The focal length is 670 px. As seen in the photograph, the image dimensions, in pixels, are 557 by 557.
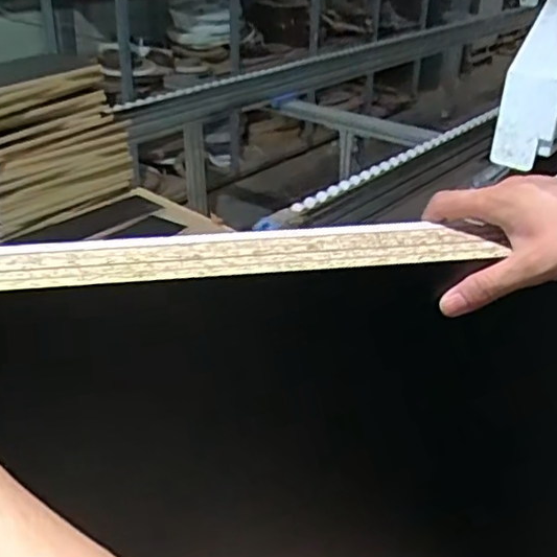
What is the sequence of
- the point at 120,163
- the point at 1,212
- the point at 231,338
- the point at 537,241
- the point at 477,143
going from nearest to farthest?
1. the point at 537,241
2. the point at 231,338
3. the point at 1,212
4. the point at 120,163
5. the point at 477,143

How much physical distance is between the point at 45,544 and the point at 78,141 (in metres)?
1.34

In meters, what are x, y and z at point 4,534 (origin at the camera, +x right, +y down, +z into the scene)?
(-0.119, 0.111, 0.291)

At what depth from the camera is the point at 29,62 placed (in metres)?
1.36

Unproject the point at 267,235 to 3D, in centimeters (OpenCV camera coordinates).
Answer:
(-0.8, -3.1, 47.5)

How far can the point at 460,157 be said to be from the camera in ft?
6.16

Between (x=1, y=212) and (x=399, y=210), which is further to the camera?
(x=399, y=210)

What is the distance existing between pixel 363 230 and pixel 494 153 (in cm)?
112.3

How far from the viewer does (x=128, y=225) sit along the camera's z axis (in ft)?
4.97

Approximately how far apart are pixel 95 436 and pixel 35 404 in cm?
6.6

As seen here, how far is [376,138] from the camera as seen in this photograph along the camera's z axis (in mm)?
2560

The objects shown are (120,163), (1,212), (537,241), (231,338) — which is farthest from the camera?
(120,163)

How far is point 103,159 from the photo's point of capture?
62.00 inches

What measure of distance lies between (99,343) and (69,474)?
0.440ft

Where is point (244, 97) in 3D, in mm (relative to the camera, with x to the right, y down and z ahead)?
(-126, -657, 2382)

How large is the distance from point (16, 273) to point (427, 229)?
0.941 feet

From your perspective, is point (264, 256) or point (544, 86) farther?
point (544, 86)

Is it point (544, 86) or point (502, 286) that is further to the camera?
point (544, 86)

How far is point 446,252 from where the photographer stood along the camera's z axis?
0.46 m

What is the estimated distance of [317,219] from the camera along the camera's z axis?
1.42m

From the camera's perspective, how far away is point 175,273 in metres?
0.42

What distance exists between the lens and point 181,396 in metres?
0.65

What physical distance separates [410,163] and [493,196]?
125.9cm
